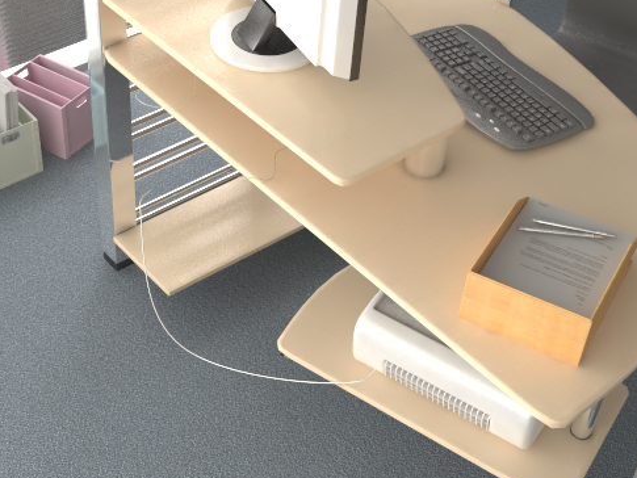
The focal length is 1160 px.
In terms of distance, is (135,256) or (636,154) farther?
(135,256)

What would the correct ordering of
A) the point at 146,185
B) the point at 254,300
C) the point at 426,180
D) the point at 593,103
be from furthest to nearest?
the point at 146,185 > the point at 254,300 > the point at 593,103 > the point at 426,180

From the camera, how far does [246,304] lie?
3.15 meters

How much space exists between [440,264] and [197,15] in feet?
2.62

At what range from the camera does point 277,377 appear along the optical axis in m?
2.97

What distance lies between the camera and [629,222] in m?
2.37

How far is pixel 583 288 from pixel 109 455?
1.23 m

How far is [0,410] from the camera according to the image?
2.82 metres

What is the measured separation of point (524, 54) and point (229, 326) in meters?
1.02

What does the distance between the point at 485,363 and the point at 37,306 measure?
4.79 feet

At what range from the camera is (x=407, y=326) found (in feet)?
8.34

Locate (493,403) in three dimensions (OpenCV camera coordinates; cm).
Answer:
(36, 34, 244)

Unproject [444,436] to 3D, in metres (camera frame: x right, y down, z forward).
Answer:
(0.27, 0.42, 2.51)

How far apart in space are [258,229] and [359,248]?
0.94 m

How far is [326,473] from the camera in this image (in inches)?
109

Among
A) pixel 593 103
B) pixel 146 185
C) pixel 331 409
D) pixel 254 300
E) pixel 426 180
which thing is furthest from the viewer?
pixel 146 185

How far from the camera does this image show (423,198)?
238 cm

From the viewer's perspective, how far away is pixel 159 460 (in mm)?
2747

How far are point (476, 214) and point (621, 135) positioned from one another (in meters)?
0.45

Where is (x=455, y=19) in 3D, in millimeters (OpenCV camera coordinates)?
(334, -541, 2902)

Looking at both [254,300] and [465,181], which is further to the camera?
[254,300]

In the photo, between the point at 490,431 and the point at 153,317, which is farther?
the point at 153,317

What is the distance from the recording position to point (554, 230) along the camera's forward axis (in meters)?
2.22
